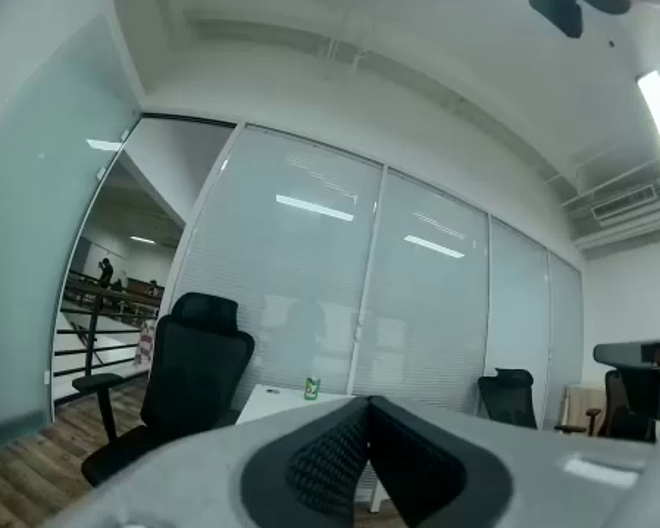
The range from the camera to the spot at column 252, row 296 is 1.23 m.
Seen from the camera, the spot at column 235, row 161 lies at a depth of 1.44 m.
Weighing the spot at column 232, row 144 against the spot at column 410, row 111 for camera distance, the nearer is the spot at column 232, row 144.
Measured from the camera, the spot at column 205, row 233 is 1.29 m away.
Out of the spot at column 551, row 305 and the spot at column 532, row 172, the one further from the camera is the spot at column 532, row 172.
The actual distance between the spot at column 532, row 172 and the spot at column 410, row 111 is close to 1.95 m.
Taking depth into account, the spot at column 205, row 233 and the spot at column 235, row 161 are 0.54 m apart.
